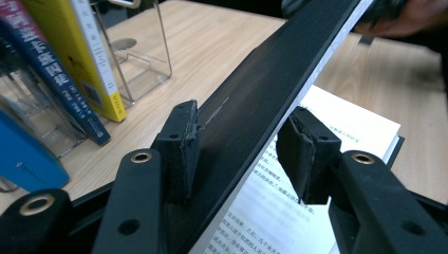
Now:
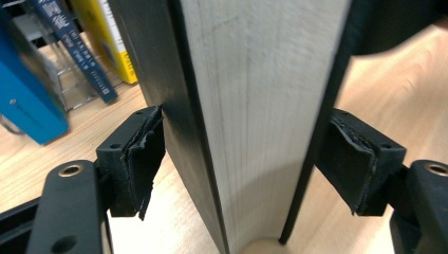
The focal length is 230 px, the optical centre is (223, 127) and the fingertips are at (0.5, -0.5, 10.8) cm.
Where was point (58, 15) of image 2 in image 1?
[59, 73]
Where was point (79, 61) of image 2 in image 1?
[77, 112]
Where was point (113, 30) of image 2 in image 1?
[104, 76]
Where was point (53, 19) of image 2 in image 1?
[54, 78]
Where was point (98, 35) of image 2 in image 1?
[82, 79]
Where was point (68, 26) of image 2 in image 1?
[68, 82]
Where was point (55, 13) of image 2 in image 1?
[57, 72]
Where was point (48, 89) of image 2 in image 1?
[35, 138]
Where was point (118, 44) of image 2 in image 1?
[108, 88]
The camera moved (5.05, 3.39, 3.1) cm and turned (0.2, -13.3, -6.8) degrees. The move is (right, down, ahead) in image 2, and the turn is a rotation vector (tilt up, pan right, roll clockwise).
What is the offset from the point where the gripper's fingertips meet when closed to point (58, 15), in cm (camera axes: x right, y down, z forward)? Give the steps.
Match in image 1: (59, 73)
Lens distortion: small
Corrected for the turn = (59, 73) rotated by (-0.2, 13.3, 6.8) degrees = (135, 66)
Disparity in x = 135 − 58 = 77 px
Pixels from centre = 135 − 223 = -88 px
Depth = (focal length × move right − pixels from centre × move ahead) / disparity = (230 × 5.05 − (-88) × 3.1) / 77 = (1161.5 − (-272.8)) / 77 = 1434.3 / 77 = 18.6 cm
Right of the camera ≈ -13.5 cm
Down from the camera ≈ -9.1 cm
From the fingertips = (right, down, depth) − fingertips = (-13.5, -9.1, 18.6) − (0.5, -0.5, 10.8) = (-14.0, -8.6, 7.8) cm
If I closed now, would that point be between the fingertips? no
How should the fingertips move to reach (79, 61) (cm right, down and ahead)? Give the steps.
Match in image 1: (77, 112)
Lens distortion: small
Corrected for the turn = (77, 112) rotated by (-0.2, 13.3, 6.8) degrees = (146, 102)
Disparity in x = 146 − 79 = 67 px
Pixels from centre = 146 − 223 = -77 px
Depth = (focal length × move right − pixels from centre × move ahead) / disparity = (230 × 5.05 − (-77) × 3.1) / 67 = (1161.5 − (-238.7)) / 67 = 1400.2 / 67 = 20.9 cm
Right of the camera = (x − centre x) × depth / focal length = (79 − 223) × 20.9 / 230 = -13.1 cm
Down from the camera = (y − centre y) × depth / focal length = (61 − 127) × 20.9 / 230 = -6.0 cm
From the fingertips = (right, down, depth) − fingertips = (-13.1, -6.0, 20.9) − (0.5, -0.5, 10.8) = (-13.6, -5.5, 10.1) cm
If I closed now, would that point be between the fingertips? no
